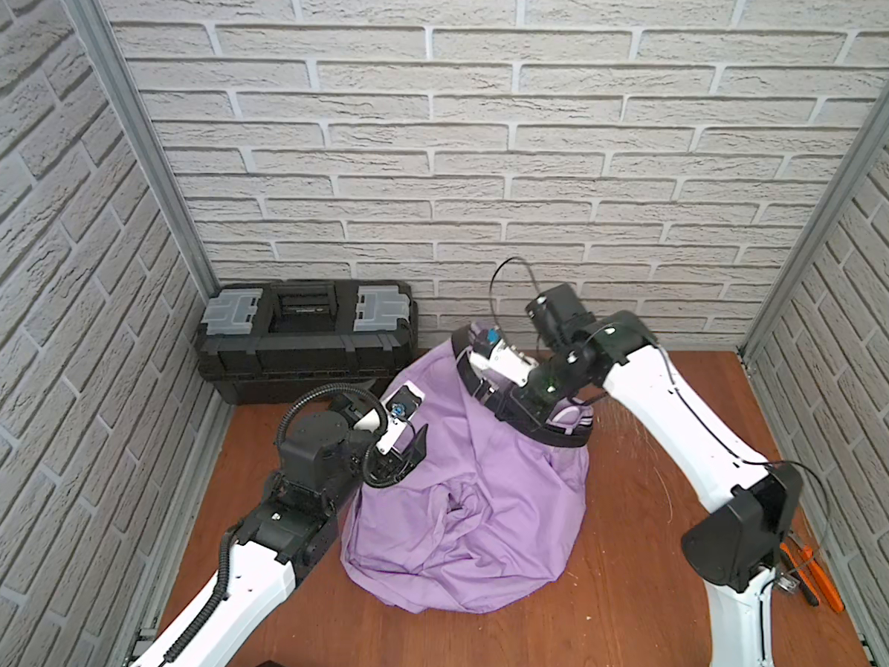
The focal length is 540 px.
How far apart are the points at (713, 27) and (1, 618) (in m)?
1.220
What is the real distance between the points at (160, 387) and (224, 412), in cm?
18.6
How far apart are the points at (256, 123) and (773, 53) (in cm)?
81.3
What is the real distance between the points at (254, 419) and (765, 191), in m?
1.074
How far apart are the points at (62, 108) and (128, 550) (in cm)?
66.3
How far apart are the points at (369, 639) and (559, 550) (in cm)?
33.2
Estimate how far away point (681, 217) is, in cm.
102.6
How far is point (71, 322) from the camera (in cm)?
74.5
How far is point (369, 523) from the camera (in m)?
0.913
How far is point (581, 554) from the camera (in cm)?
92.2
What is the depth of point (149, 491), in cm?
94.8
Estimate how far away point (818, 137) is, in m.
0.902
